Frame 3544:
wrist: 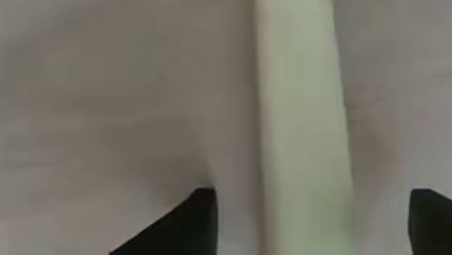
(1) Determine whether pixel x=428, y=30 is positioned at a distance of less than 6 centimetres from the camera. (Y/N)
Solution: N
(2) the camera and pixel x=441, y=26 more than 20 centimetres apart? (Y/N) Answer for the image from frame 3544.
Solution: N
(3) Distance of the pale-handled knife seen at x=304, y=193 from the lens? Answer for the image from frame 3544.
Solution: approx. 10.3 centimetres
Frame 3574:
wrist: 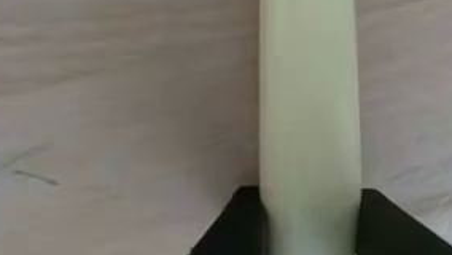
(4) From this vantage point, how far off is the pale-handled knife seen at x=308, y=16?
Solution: approx. 8.2 centimetres
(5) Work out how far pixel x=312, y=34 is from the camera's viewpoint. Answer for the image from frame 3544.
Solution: approx. 9.0 centimetres
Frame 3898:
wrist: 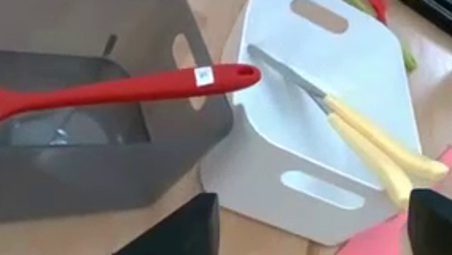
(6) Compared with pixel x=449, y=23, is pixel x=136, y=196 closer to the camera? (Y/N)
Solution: Y
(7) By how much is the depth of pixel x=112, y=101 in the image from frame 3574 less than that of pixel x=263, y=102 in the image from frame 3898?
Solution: 34.2 centimetres
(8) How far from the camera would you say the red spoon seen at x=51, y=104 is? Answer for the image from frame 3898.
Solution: approx. 28.1 centimetres
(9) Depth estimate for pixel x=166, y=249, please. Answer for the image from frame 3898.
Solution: approx. 7.9 centimetres
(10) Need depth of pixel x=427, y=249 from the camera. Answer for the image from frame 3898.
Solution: approx. 9.3 centimetres
